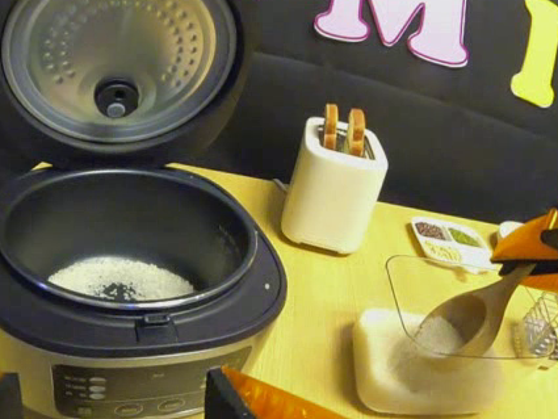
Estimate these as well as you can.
| distance from camera to the point at column 315, row 272 (centimetres) | 57.8 |
| estimated depth of the point at column 74, row 304 (centimetres) | 21.7 |
| the point at column 315, row 272 to the point at column 74, row 304 dist (centimetres) | 40.0 |
| the point at column 22, row 351 depth (centimetres) | 19.6 |
| lens-to-point at column 414, row 247 distance (centimetres) | 70.5 |
| the point at column 21, row 346 distance to camera (centimetres) | 19.4 |
